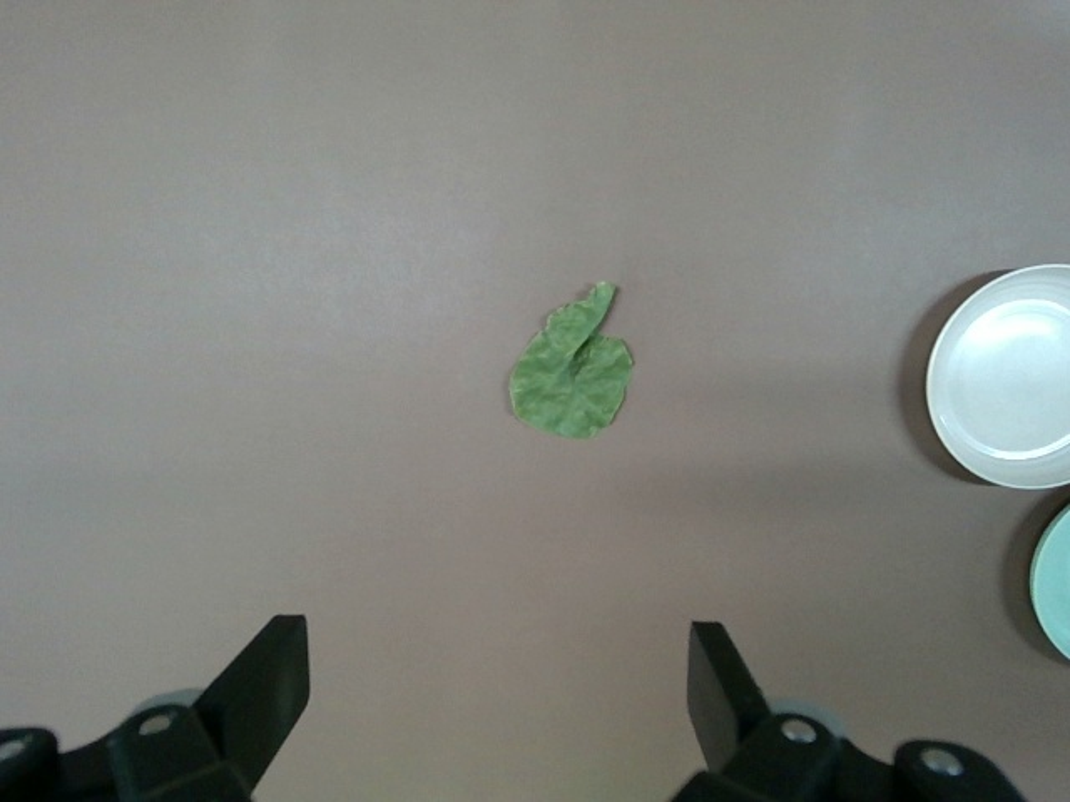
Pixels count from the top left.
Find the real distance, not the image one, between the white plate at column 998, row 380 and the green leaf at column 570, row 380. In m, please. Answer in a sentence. As the crow flies, the white plate at column 998, row 380 to the green leaf at column 570, row 380 is 0.385 metres.
